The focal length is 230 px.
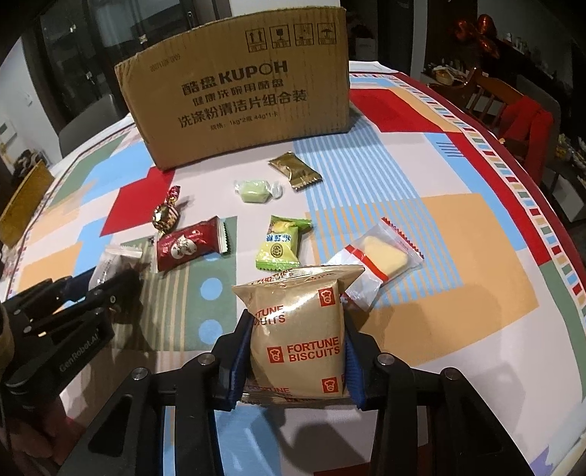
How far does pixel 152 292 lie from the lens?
6.15 inches

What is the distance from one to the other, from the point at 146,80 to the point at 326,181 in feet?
0.678

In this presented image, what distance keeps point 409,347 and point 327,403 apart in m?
0.057

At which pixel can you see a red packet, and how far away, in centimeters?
(190,245), 15.8 centimeters

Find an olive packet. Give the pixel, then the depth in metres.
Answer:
(296, 169), 0.203 metres

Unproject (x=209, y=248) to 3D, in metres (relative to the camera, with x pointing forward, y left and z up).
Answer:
(0.164, 0.061, -0.007)

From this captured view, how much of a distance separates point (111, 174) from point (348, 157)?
36.7 cm

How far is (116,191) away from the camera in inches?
10.05

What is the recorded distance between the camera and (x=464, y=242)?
5.93 inches

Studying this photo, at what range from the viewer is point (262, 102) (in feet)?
0.672

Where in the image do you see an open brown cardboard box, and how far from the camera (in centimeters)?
(239,93), 19.3 centimeters

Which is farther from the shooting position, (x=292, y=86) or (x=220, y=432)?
(x=292, y=86)

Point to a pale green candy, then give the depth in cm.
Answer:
(254, 192), 19.2 cm

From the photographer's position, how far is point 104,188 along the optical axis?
27.1 centimetres

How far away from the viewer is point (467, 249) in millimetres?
146

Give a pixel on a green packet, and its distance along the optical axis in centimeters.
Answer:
(281, 245), 15.3 centimeters

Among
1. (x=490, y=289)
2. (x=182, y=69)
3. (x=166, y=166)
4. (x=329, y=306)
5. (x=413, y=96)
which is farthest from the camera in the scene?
(x=413, y=96)

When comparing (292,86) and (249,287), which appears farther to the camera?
(292,86)

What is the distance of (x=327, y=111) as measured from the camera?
0.728ft

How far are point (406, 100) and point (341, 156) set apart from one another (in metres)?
0.231

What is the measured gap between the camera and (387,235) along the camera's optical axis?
155 millimetres

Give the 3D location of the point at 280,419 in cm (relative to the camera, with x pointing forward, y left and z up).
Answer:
(9.9, 0.7, -9.8)

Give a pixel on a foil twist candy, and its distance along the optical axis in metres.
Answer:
(167, 215), 0.183 metres
